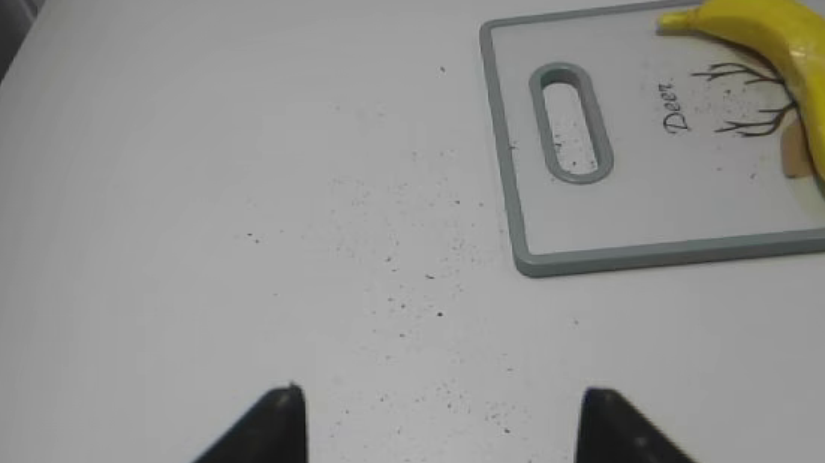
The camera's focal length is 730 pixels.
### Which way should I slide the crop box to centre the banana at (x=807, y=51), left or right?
right

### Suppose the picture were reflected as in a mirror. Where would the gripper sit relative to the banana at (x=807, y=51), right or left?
right

